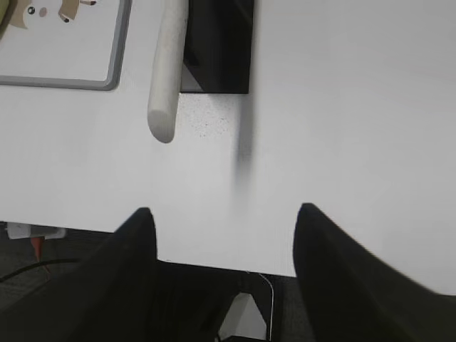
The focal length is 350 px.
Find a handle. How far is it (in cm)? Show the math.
Pixel: (165, 87)
Endpoints: (153, 68), (181, 72)
Span in the image = √((181 - 153)² + (72 - 68)²) = 28 px
True span ≈ 2.0 cm
Distance = focal length · true span / span in the image = 350 · 2.0 / 28 = 25.0 cm
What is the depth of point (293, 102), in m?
0.373
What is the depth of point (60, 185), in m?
0.408
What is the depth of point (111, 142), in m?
0.405
